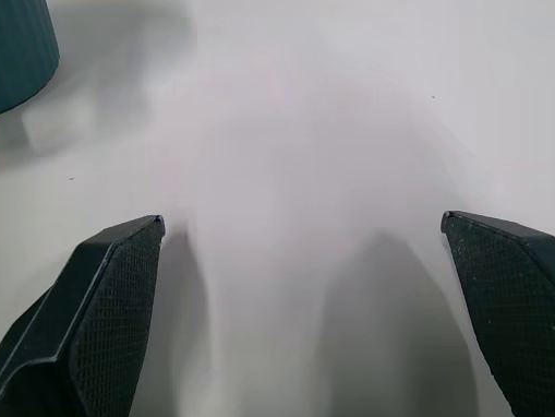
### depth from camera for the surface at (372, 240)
11.0 centimetres

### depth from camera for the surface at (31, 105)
13.8 centimetres

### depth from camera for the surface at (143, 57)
16.0 centimetres

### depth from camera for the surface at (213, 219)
11.2 centimetres

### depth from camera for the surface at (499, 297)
7.8 centimetres

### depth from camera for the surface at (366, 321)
9.6 centimetres

